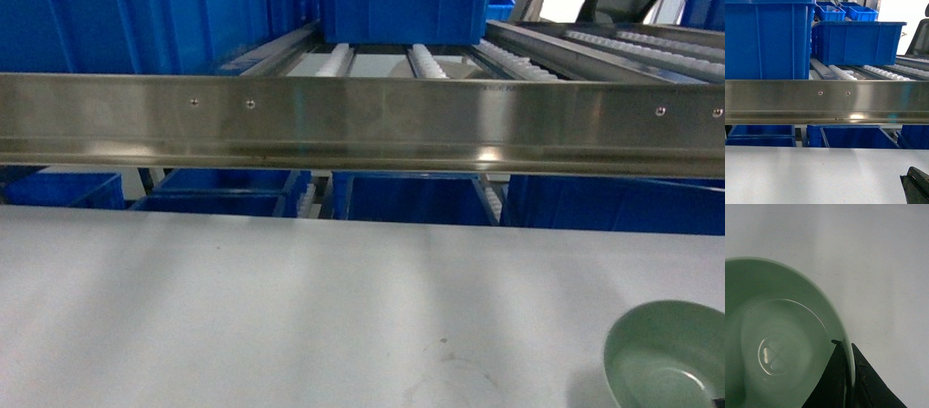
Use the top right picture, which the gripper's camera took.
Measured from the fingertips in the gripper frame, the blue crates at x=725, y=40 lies 14 cm to the left, 0 cm up and 38 cm forward.
